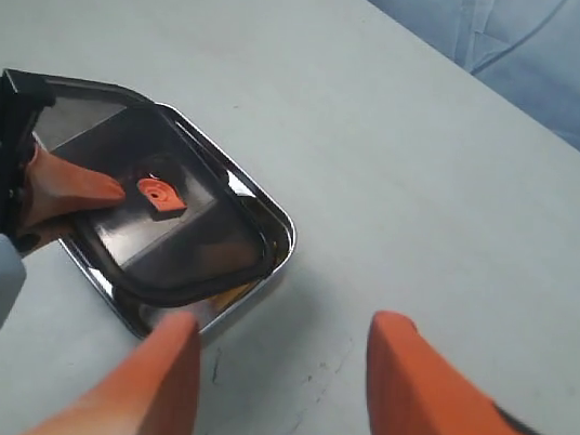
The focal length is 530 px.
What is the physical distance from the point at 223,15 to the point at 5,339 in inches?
17.35

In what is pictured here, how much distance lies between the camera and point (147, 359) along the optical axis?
0.304ft

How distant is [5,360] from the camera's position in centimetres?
43.4

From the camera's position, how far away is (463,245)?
1.579 feet

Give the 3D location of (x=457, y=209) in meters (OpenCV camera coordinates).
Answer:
(0.157, -0.008, 0.502)

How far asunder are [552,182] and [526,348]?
0.175m

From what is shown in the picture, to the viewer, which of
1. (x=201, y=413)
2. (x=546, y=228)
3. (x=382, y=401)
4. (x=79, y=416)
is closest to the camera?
(x=79, y=416)

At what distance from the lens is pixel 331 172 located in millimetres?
529

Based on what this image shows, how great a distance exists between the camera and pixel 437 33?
0.673m

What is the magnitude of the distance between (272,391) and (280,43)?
15.92 inches

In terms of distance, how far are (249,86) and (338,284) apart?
26.0 centimetres

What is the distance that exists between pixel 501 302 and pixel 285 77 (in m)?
0.331

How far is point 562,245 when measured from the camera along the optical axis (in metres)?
0.479

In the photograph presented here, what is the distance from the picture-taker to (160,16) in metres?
0.664

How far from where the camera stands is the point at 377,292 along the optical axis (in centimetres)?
45.9

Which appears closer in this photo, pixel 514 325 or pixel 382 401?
pixel 382 401

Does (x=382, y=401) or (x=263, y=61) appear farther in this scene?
(x=263, y=61)

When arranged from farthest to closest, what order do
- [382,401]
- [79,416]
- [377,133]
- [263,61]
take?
[263,61], [377,133], [382,401], [79,416]

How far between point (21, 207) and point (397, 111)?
1.337 feet

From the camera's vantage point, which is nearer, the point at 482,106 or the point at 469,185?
the point at 469,185

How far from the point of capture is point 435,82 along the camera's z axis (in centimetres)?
59.2

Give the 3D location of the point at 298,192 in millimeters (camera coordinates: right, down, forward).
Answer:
(8, -25, 517)

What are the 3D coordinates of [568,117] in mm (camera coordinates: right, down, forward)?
(304, -109, 586)
